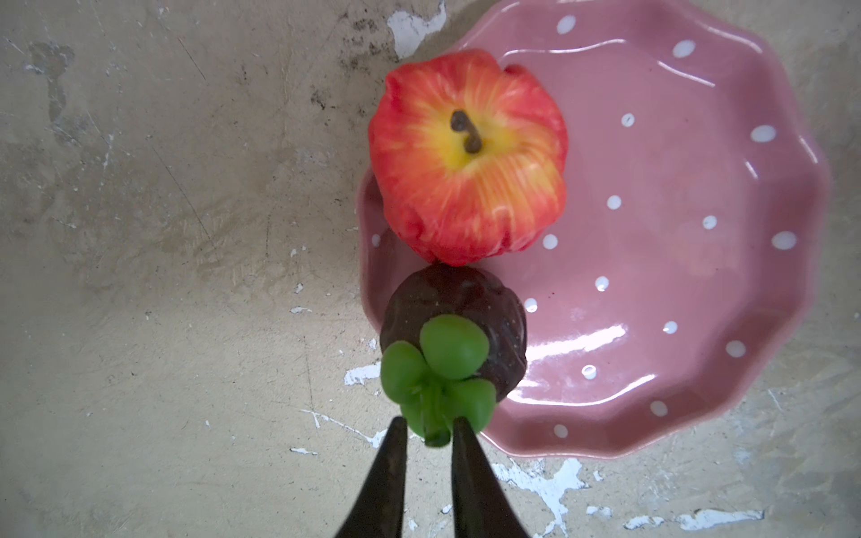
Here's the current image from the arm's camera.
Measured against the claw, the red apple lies right.
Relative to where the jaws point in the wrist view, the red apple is 80 millimeters up.
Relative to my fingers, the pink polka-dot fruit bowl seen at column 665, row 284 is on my right.
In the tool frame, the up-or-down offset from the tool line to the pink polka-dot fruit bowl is 15 millimeters up.
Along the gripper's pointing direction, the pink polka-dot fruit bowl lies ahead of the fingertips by 63 millimeters.
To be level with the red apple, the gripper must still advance 28 millimeters.
